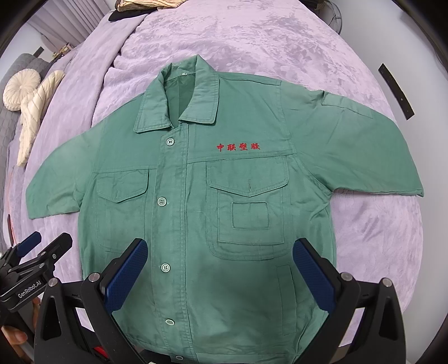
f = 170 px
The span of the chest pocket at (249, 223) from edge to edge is 13.2 cm.
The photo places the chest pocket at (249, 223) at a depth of 25.8 cm.
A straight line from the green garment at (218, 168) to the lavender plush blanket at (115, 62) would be 57.1 cm long.
